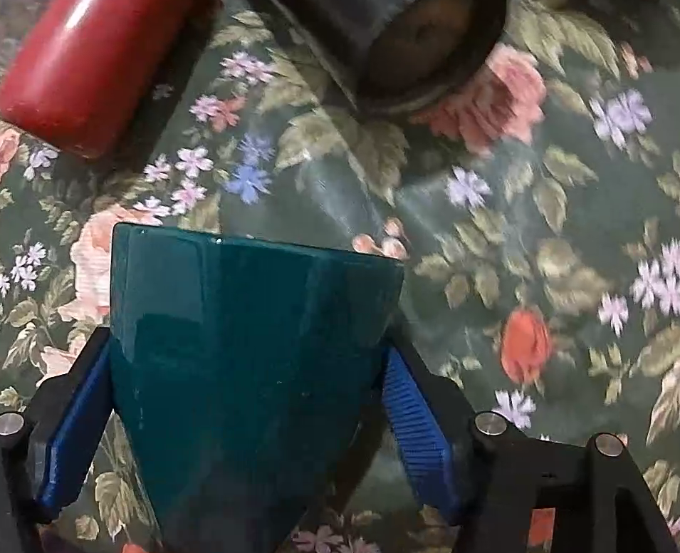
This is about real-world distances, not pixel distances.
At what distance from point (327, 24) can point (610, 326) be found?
0.130 meters

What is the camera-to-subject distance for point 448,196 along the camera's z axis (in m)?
0.143

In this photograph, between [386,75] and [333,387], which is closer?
[333,387]

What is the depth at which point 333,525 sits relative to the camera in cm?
13.2

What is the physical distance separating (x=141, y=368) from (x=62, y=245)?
0.128m

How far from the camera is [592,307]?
12.8 cm

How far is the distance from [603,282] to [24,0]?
0.301 m

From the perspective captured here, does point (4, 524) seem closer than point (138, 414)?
Yes

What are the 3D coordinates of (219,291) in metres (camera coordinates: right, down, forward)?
(-0.021, 0.003, 0.076)

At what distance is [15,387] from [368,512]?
0.168m

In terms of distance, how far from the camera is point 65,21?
127 millimetres

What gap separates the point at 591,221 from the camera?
132mm

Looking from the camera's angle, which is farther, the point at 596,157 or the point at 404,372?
the point at 596,157

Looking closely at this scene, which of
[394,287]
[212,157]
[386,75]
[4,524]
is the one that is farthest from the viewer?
[212,157]

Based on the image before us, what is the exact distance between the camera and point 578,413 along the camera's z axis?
12.3cm

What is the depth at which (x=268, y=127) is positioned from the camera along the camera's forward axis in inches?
6.30

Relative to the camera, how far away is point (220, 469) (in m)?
0.087

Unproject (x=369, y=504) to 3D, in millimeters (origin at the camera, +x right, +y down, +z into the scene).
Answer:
(13, 74, 131)

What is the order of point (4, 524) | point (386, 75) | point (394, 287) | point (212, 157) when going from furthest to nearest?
point (212, 157), point (386, 75), point (394, 287), point (4, 524)

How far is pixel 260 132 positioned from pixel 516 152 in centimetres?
9.6

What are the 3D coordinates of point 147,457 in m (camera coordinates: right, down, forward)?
(-0.042, 0.044, 0.090)

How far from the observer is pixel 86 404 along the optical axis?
79 millimetres

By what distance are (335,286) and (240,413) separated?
32 millimetres
